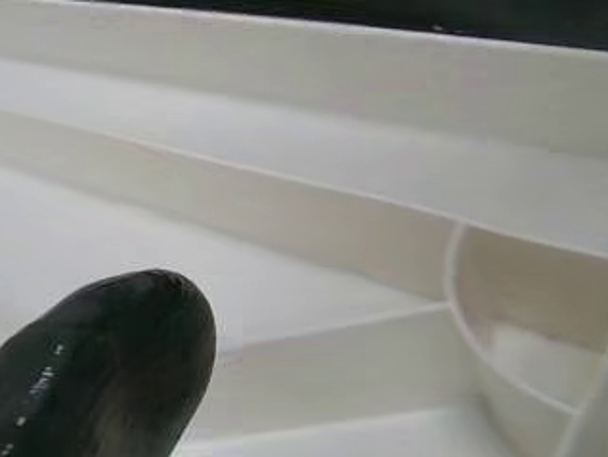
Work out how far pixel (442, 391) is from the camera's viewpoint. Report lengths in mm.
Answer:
158 mm
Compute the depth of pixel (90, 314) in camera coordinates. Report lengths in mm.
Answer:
81 mm
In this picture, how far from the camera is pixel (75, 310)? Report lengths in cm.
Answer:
8.2 cm
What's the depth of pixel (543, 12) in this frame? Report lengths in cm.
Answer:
25.3 cm
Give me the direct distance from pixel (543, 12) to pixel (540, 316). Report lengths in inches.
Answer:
5.2 in
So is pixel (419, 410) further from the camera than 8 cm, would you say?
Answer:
yep
